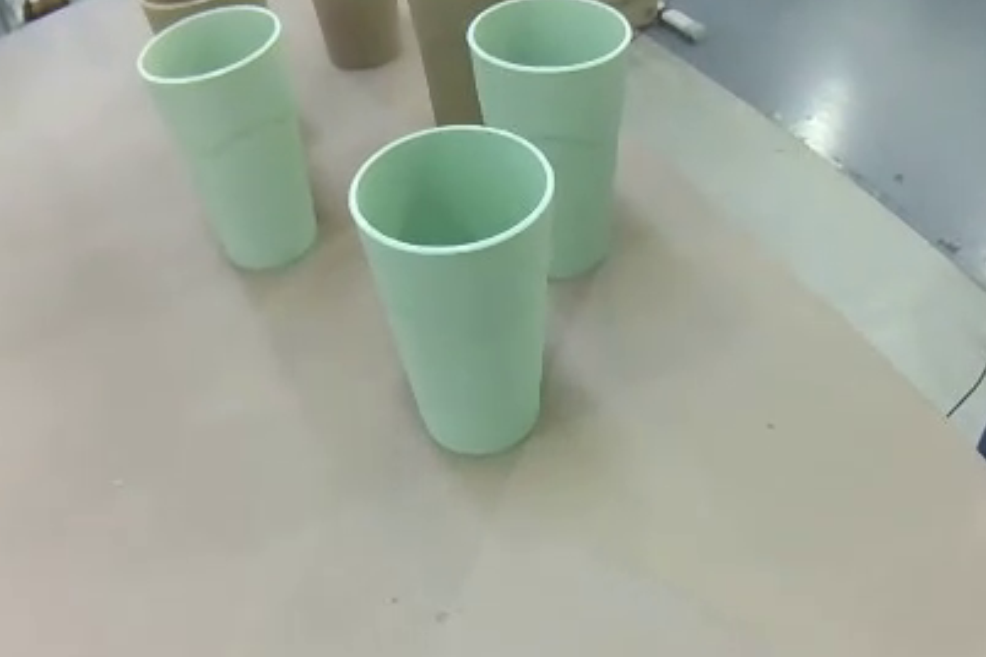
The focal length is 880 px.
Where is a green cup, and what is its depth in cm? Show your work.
Location: (452, 202)
Endpoints: (378, 290), (545, 290)
Size in pixels = 545 - 378 = 167 px
Actual size ≈ 7.5 cm
Depth = focal length · actual size / size in pixels = 880 · 7.5 / 167 = 39.5 cm
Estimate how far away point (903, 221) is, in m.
1.876
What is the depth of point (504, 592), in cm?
43.3
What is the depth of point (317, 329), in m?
0.549
